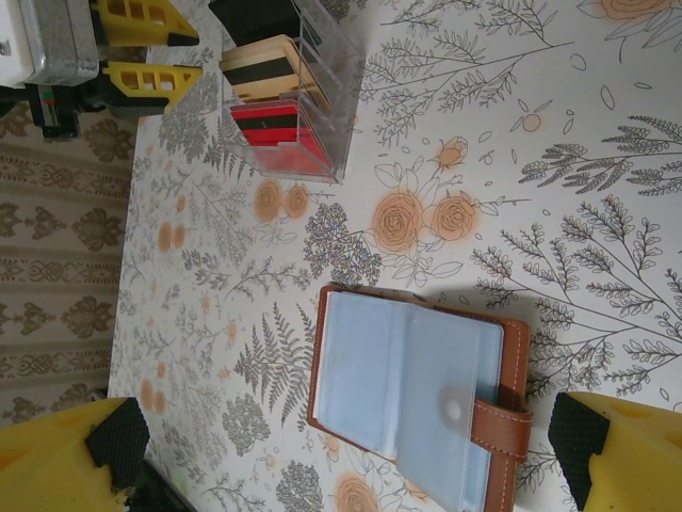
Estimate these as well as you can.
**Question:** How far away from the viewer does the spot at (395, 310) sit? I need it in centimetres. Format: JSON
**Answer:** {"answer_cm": 25.5}

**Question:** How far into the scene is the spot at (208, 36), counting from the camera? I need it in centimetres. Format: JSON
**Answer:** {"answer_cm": 48.1}

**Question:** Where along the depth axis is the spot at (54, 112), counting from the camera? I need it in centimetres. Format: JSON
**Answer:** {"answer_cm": 23.7}

